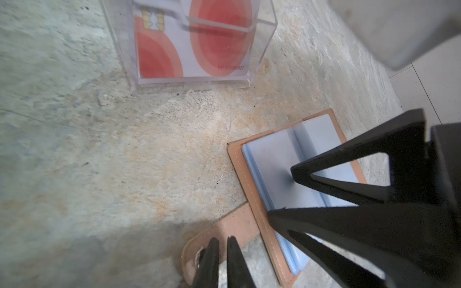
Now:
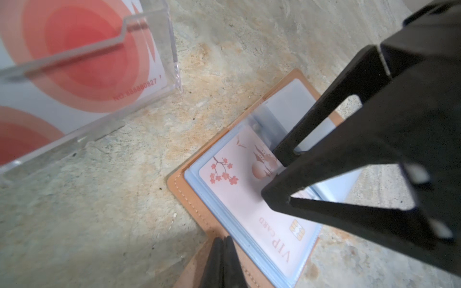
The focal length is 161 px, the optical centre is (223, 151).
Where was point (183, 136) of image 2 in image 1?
[246, 115]
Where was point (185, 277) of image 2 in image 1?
[235, 213]
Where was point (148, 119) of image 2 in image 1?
[226, 93]
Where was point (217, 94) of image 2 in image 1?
[270, 97]
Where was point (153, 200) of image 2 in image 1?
[222, 149]
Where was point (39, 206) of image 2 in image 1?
[151, 119]
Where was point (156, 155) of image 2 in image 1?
[228, 119]
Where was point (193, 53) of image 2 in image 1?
[259, 62]
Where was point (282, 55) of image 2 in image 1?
[314, 89]
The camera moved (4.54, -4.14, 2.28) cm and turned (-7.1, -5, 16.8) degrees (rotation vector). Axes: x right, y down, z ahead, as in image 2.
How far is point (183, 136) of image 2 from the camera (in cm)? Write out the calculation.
Same point in image 1: (246, 115)
Lens distortion: small
Corrected for the turn = (246, 115) rotated by (7.1, 5, -16.8) degrees = (246, 85)
Disparity in x = 246 - 183 = 63 px
Pixels from centre = 246 - 223 = 23 px
Depth = (focal length · move right - pixels from centre · move ahead) / disparity = (161 · 4.54 - 23 · 2.28) / 63 = (730.94 - 52.44) / 63 = 678.5 / 63 = 10.8 cm
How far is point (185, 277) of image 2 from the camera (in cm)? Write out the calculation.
Same point in image 1: (235, 213)
Lens distortion: small, but non-square pixels can throw off triangulation
Depth ≈ 8.4 cm
